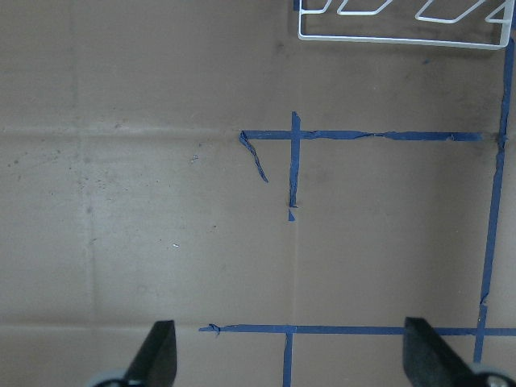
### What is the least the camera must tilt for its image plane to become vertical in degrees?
81

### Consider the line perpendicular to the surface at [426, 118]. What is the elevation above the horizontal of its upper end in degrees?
90

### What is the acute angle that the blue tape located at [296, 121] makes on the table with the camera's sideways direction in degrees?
88

